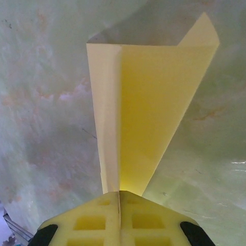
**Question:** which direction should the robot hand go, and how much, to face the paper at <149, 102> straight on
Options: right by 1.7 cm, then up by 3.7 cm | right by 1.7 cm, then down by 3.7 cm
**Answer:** right by 1.7 cm, then up by 3.7 cm

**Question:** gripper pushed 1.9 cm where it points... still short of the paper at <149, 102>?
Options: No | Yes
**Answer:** Yes

